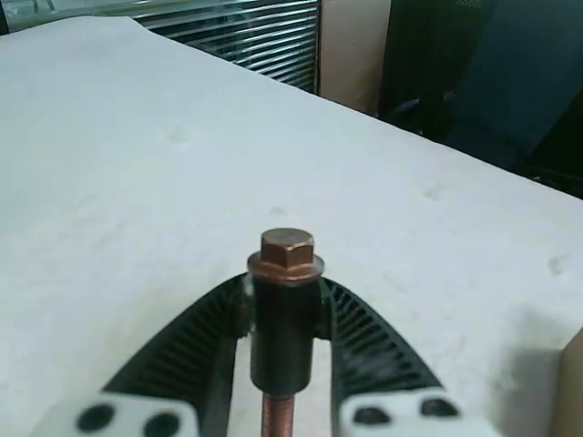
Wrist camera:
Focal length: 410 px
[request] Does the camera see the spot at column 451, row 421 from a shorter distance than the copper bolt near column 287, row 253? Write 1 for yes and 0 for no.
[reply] 1
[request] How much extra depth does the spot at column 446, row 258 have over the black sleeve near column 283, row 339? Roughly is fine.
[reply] Around 18 centimeters
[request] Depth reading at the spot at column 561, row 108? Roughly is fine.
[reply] Around 56 centimeters
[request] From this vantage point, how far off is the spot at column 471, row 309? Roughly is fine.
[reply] Around 27 centimeters
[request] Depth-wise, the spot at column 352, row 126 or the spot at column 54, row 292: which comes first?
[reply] The spot at column 54, row 292
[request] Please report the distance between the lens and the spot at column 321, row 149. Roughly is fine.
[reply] Around 39 centimeters
